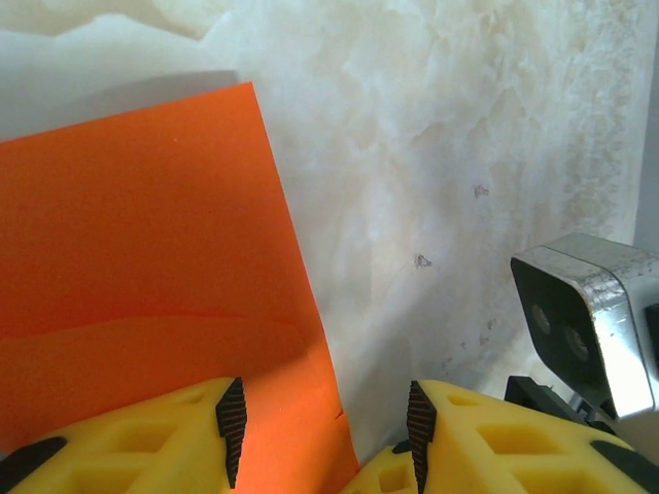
- Guess how far point (483,224) is from the lens.
(A) 2.4in
(B) 7.3in
(C) 4.2in
- B
- In three-dimensional space, how far apart are point (197,149) and point (26,337)?
(A) 3.8in
(B) 1.8in
- B
- Of point (365,380) and point (26,337), which is a longer way from the camera?
(A) point (365,380)
(B) point (26,337)
- A
- In this image, which is closer: point (221,449) or point (634,67)?
(A) point (221,449)
(B) point (634,67)
- A
- What is the depth value of point (197,149)?
(A) 5.1in
(B) 2.0in
(C) 3.2in
- C
- does point (206,210) exceed 8in in distance from the camera
(A) Yes
(B) No
- B
- Kindly provide the distance between point (483,224) and point (634,67).
(A) 4.7in
(B) 13.4in
(C) 22.7in
(D) 7.9in
- B
- Can you measure point (206,210) to point (221,449)?
(A) 0.7in
(B) 0.5in
(C) 1.9in
(D) 1.2in
- C
